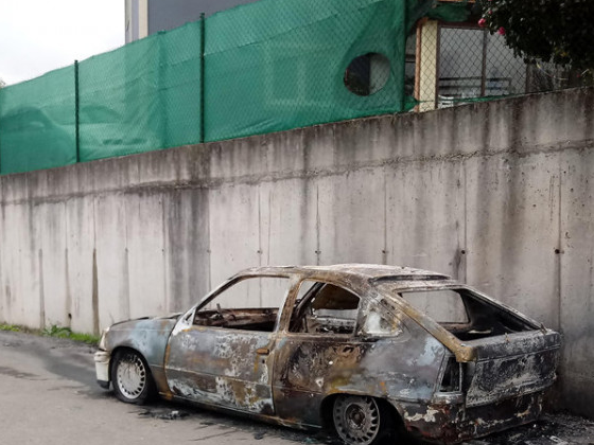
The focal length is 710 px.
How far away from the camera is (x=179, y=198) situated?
9.65 meters

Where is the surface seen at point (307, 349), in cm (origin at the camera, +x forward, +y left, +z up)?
(530, -7, -95)

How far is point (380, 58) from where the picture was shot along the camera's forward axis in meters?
7.93

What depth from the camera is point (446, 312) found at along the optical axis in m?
6.93

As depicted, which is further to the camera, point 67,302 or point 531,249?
point 67,302

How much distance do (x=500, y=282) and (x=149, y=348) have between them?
325cm

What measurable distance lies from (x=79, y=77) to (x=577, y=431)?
9428 mm

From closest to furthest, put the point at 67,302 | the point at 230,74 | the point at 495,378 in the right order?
the point at 495,378 < the point at 230,74 < the point at 67,302

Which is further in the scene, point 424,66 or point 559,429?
point 424,66

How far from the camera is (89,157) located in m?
11.5

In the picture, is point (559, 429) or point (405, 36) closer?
point (559, 429)

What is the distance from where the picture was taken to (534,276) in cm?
640

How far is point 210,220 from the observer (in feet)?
30.3

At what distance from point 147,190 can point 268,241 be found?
2.55 m

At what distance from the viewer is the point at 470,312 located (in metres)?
5.93

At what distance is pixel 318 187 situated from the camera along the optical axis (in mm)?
7970

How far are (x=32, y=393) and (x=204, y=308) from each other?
86.1 inches

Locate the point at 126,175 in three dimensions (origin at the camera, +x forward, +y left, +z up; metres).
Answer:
(10.49, 2.56, 0.71)

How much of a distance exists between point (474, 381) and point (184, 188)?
5.74 metres

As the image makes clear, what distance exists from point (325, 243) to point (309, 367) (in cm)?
278

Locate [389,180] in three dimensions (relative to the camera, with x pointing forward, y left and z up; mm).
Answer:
(7345, -940, 427)

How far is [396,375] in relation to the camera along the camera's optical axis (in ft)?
15.9

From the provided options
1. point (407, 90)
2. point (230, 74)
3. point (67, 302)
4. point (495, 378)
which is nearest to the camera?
point (495, 378)
